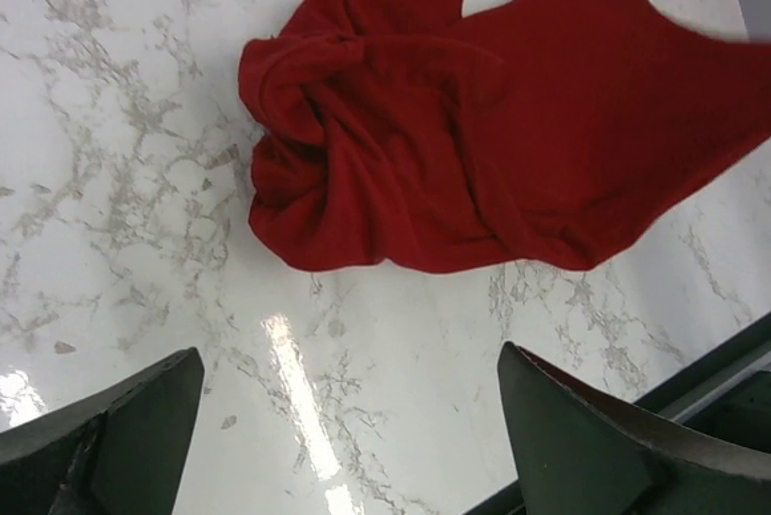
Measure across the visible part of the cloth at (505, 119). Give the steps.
True size ~ 21.3 cm
Edge pixels: (505, 5), (505, 260)
Apparent size = 260 - 5 = 255 px
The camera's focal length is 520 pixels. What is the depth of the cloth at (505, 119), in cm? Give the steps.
Depth = focal length * true size / apparent size = 520 * 21.3 / 255 = 43.4 cm
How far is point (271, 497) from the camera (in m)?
0.33
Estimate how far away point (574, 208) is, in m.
0.42
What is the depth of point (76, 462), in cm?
8.3
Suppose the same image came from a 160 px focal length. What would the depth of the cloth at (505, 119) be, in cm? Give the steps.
Depth = focal length * true size / apparent size = 160 * 21.3 / 255 = 13.4 cm
